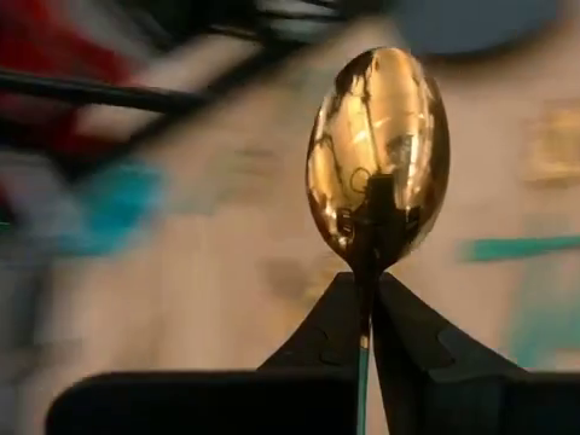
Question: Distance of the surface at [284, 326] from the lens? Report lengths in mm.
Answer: 340

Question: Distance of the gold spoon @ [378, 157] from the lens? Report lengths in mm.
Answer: 88

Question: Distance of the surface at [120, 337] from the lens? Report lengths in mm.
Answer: 451

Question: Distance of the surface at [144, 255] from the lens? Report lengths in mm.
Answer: 505

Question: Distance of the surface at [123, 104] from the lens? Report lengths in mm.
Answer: 548

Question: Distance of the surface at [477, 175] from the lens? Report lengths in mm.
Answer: 311

